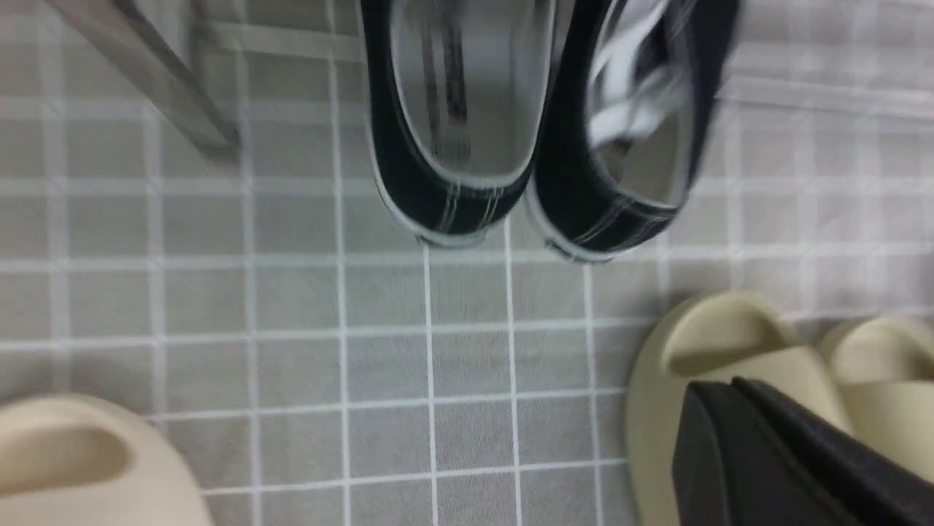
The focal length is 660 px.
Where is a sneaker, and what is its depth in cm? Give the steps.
Position in the image: (455, 52)
Endpoints: (368, 123), (540, 123)
Span in the image = 540 - 368 = 172 px
Actual span ~ 6.6 cm
Depth = focal length * actual span / span in the image = 660 * 6.6 / 172 = 25.3 cm
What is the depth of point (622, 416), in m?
0.391
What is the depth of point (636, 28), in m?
0.238
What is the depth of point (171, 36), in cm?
36.3
